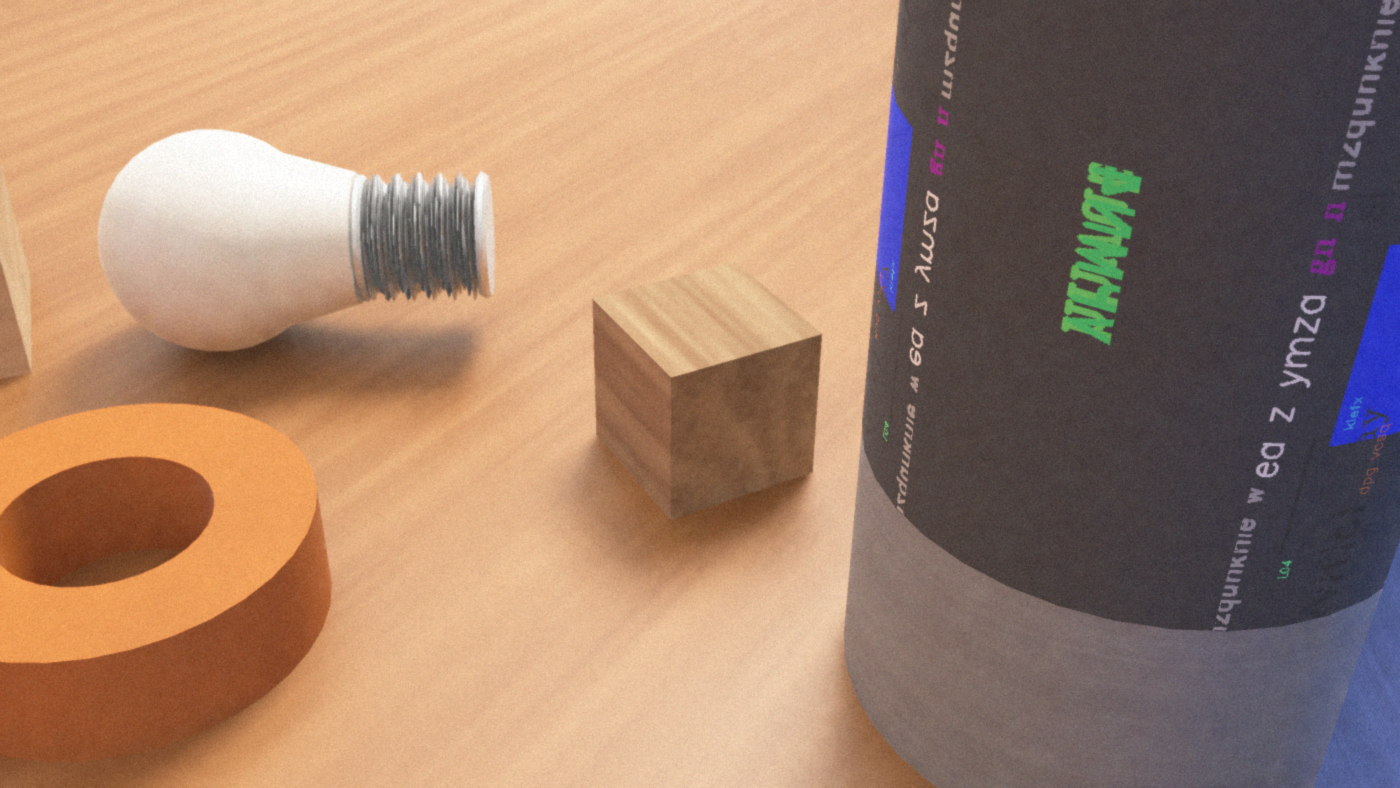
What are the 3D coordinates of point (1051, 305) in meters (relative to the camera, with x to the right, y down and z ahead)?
(0.038, -0.010, 0.162)

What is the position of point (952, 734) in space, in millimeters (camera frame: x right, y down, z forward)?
(34, 46, 202)

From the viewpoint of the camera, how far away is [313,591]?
0.23 meters

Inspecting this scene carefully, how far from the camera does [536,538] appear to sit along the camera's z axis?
0.831 ft

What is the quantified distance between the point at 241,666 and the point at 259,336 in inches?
3.67

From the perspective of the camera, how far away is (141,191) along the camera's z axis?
276 millimetres

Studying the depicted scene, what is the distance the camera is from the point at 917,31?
168 millimetres

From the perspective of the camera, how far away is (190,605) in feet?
0.69

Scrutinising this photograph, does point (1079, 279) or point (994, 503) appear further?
point (994, 503)

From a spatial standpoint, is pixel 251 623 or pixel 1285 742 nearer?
pixel 1285 742

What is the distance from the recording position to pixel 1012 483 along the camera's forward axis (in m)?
0.18

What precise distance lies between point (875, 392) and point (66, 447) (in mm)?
133

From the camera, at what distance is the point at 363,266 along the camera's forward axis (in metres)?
0.29

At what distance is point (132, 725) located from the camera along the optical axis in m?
0.21

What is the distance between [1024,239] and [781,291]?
0.545 feet

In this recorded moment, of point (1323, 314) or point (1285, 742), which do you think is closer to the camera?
point (1323, 314)
